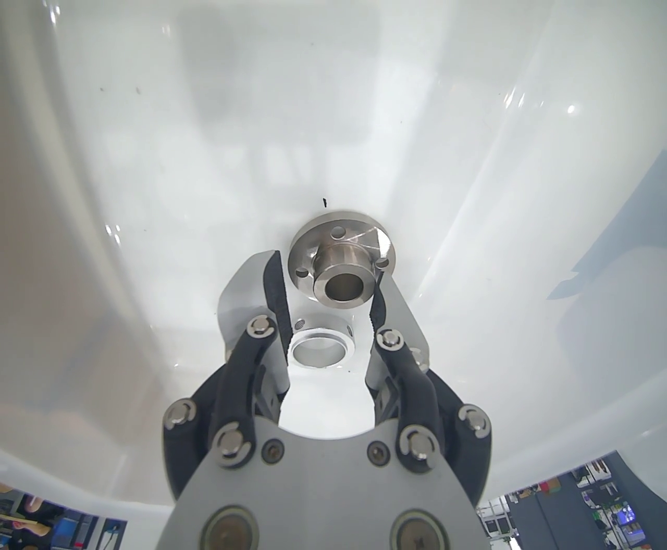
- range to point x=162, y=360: 19 centimeters
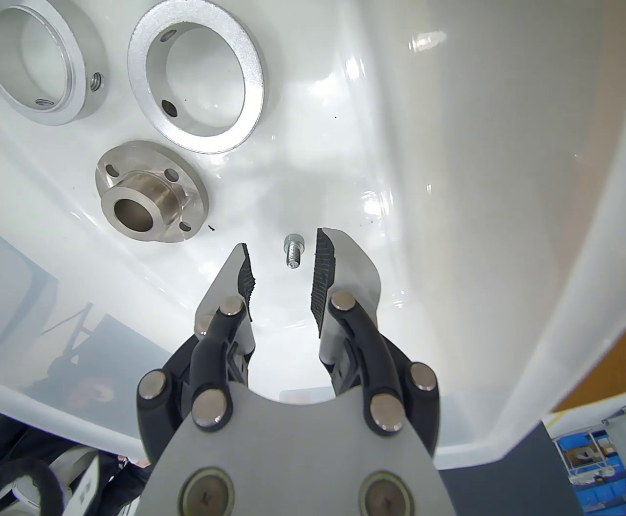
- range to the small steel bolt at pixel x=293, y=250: 14 centimeters
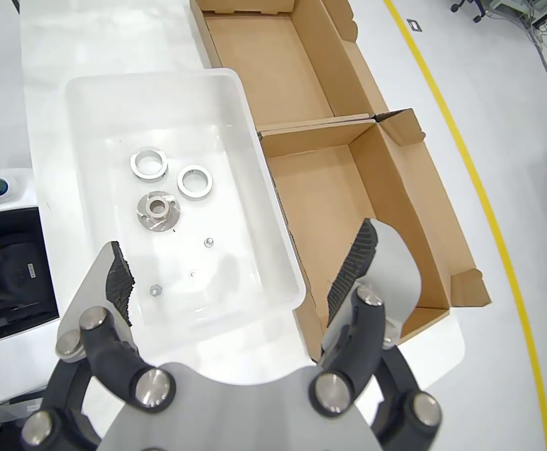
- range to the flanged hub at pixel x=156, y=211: 30 centimeters
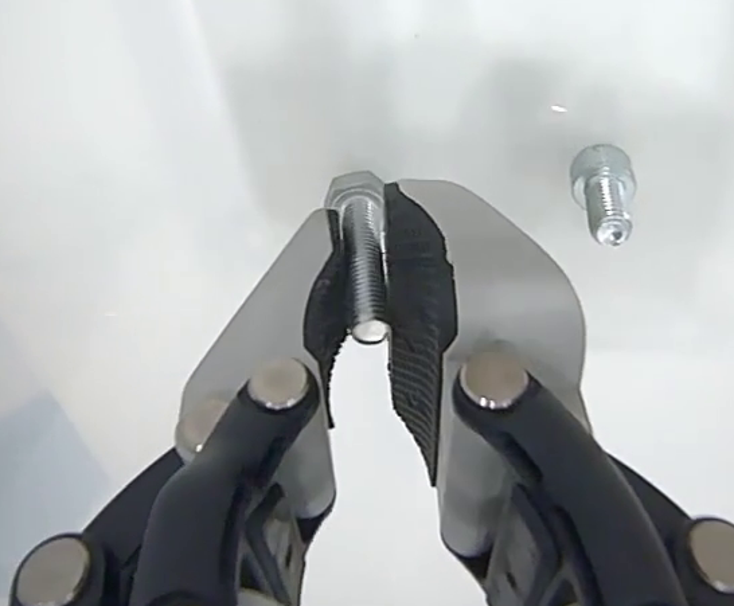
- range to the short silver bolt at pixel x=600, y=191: 12 centimeters
